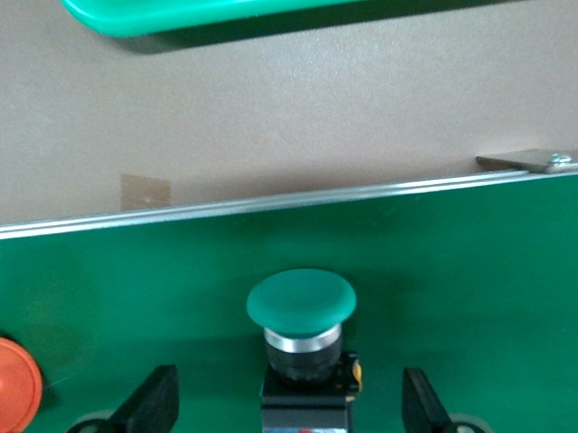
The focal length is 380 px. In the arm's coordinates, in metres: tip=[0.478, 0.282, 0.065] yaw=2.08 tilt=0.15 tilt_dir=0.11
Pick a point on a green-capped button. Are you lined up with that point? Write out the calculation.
Green-capped button: pixel (300, 302)
Going straight down, the gripper lands at: (294, 378)
Error right in the picture ~ 0.004 m
Error up in the picture ~ 0.040 m
Picture right, in the arm's axes = (cos(yaw), sin(yaw)) = (cos(2.08), sin(2.08)) = (-0.487, 0.873)
Picture up, in the arm's axes = (-sin(yaw), cos(yaw)) = (-0.873, -0.487)
Move = error right * picture right + error up * picture up = 0.004 * (-0.487, 0.873) + 0.040 * (-0.873, -0.487) = (-0.037, -0.016) m
Target = tip + move = (0.478, 0.282) + (-0.037, -0.016) = (0.441, 0.266) m
Length of the move = sqrt((-0.037)**2 + (-0.016)**2) = 0.040 m
Lined up (within 0.02 m)? 0.040 >= 0.02, so no
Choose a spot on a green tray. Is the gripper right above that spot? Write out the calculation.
Green tray: pixel (109, 17)
Going straight down, the gripper lands at: (294, 378)
Error right in the picture ~ -0.086 m
Error up in the picture ~ 0.154 m
Picture right, in the arm's axes = (cos(yaw), sin(yaw)) = (cos(2.08), sin(2.08)) = (-0.487, 0.873)
Picture up, in the arm's axes = (-sin(yaw), cos(yaw)) = (-0.873, -0.487)
Move = error right * picture right + error up * picture up = -0.086 * (-0.487, 0.873) + 0.154 * (-0.873, -0.487) = (-0.093, -0.150) m
Target = tip + move = (0.478, 0.282) + (-0.093, -0.150) = (0.385, 0.132) m
Length of the move = sqrt((-0.093)**2 + (-0.150)**2) = 0.176 m
Lined up (within 0.02 m)? 0.176 >= 0.02, so no
